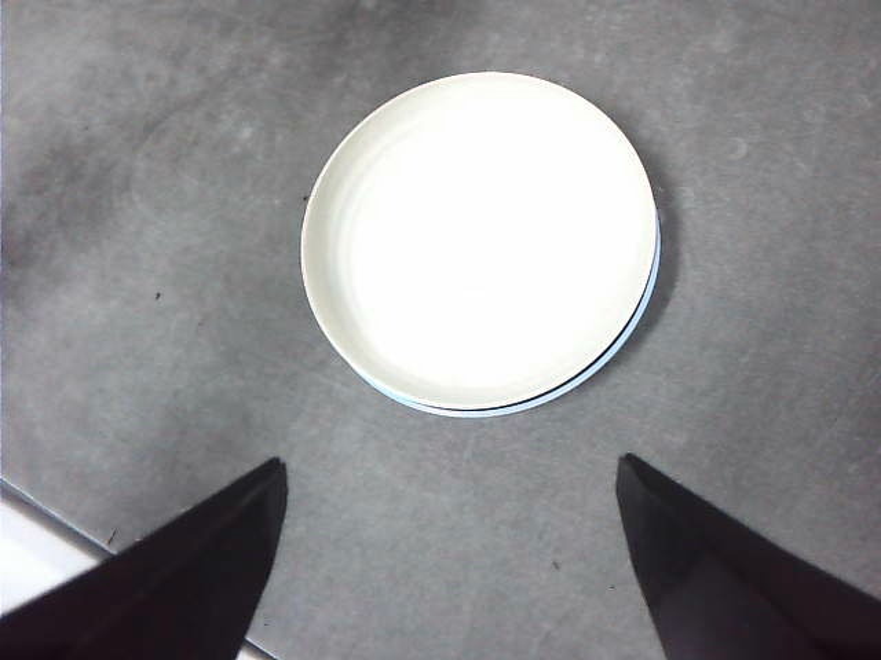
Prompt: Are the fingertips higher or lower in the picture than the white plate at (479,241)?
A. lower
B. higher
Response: A.

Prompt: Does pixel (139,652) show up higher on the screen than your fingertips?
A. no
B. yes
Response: A.

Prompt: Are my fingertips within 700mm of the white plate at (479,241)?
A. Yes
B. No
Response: A.

